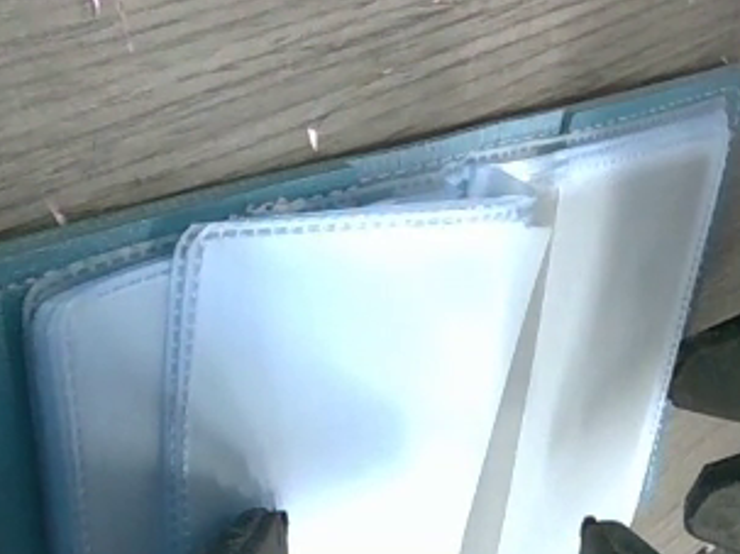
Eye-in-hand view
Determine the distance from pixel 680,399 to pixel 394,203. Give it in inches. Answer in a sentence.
Measured point to point, pixel 680,399 and pixel 394,203 are 4 in apart.
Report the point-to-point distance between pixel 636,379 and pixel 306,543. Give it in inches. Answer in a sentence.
The distance separating pixel 636,379 and pixel 306,543 is roughly 3 in.
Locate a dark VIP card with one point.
No dark VIP card in view, so I can't say.
